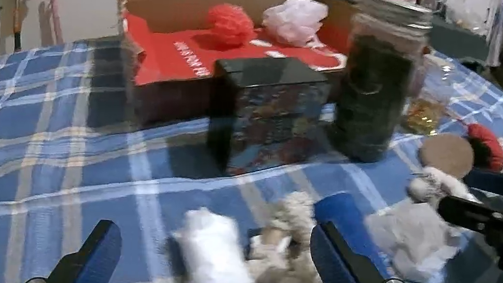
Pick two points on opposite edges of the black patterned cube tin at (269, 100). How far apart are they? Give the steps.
Physical span ≈ 7.4 cm
Edges: (264, 168), (273, 58)
Apparent span = √((273 − 264)² + (168 − 58)²) = 110 px
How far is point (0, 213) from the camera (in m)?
0.151
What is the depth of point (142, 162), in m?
0.200
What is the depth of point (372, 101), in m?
0.190
